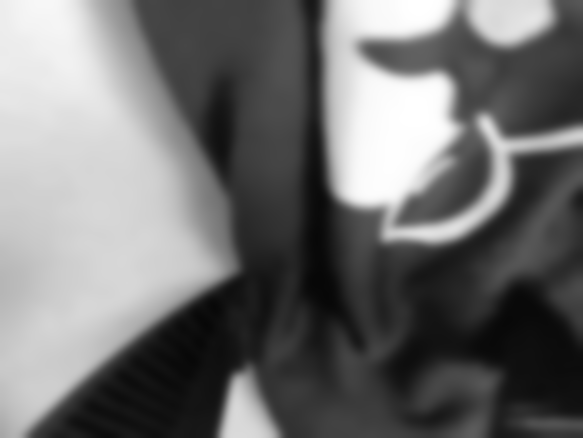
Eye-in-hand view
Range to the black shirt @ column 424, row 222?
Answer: 4.5 inches
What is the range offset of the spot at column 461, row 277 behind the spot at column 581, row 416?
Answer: 1.2 inches
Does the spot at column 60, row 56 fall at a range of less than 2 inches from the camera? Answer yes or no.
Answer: no
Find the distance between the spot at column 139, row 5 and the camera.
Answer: 4.0 inches
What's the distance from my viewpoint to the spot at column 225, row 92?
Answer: 4.2 inches
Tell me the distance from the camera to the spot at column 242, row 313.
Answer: 4.7 inches
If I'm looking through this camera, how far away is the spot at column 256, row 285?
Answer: 4.8 inches
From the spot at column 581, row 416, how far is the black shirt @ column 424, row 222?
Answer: 1.7 inches
